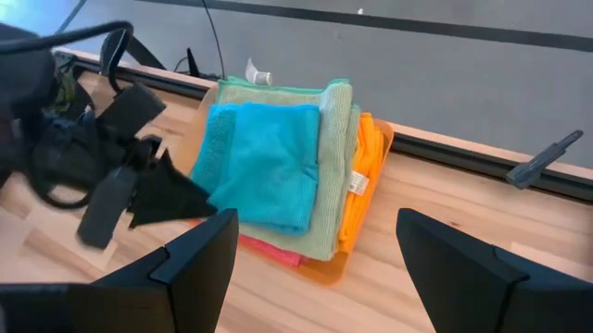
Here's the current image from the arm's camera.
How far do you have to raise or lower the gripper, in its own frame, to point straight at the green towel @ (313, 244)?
down 12.8 centimeters
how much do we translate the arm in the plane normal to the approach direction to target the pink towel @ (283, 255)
left 2.5 centimeters / down 14.9 centimeters
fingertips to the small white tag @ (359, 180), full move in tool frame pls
right 5.7 centimeters / down 7.0 centimeters / forward 20.0 centimeters
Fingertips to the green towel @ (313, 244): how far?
roughly 21.1 centimeters
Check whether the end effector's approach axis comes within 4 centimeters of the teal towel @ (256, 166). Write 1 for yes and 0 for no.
0
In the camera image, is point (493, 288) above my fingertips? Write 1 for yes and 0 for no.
0
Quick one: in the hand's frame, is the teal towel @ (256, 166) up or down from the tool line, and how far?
down 6.5 centimeters
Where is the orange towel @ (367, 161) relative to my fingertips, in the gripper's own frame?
right 6.7 centimeters / down 5.3 centimeters / forward 21.4 centimeters
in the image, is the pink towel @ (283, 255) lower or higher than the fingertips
lower
